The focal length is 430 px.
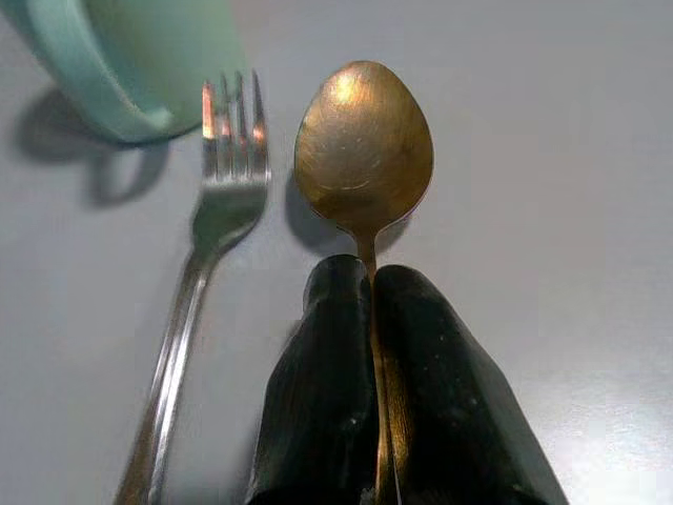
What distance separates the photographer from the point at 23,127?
0.648 ft

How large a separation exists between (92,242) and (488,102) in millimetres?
148

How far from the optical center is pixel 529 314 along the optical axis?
11.0 centimetres

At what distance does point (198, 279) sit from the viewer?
5.13 inches

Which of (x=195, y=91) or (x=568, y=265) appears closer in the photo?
(x=568, y=265)

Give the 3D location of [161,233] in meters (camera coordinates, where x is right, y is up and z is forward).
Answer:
(-0.059, 0.005, 0.144)

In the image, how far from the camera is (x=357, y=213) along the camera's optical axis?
0.129m

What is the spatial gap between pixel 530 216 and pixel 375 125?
53mm

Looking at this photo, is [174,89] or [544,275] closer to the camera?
[544,275]

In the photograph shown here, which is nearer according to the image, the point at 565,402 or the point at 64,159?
the point at 565,402

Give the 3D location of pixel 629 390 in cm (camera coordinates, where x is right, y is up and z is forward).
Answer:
(6.7, -3.3, 9.8)

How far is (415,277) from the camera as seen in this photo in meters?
0.091

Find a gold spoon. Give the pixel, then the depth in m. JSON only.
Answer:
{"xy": [365, 147], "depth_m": 0.129}

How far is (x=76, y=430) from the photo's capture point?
0.109 m

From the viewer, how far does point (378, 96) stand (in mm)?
131

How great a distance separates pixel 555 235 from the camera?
12.0cm

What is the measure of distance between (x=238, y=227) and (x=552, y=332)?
0.096 meters

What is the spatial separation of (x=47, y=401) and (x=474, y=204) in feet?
0.434
